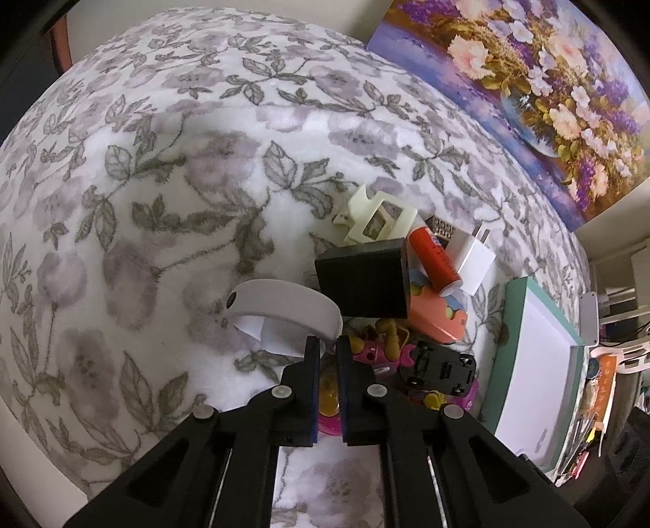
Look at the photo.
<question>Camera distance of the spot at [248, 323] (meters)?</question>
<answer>Approximately 0.144 m</answer>
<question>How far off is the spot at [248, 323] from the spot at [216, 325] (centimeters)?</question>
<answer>Approximately 2.2 cm</answer>
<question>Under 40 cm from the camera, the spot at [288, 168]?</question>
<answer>Yes</answer>
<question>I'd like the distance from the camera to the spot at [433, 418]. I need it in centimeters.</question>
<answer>Approximately 6.7 cm</answer>
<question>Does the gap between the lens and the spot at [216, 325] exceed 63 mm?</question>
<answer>Yes</answer>
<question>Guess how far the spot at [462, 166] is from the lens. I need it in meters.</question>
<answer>Approximately 0.249 m</answer>
